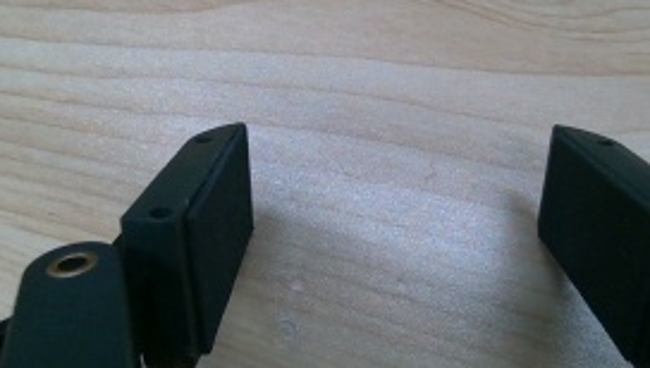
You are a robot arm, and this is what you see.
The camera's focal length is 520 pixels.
The range from the camera to point (216, 247) is 0.076 m.
Seen from the camera, point (460, 53) lies at a depth of 0.125 m.
Comparing point (617, 328) with point (149, 151), the nearer to the camera is point (617, 328).
The z-distance from the camera to point (92, 84) is 0.126 m.
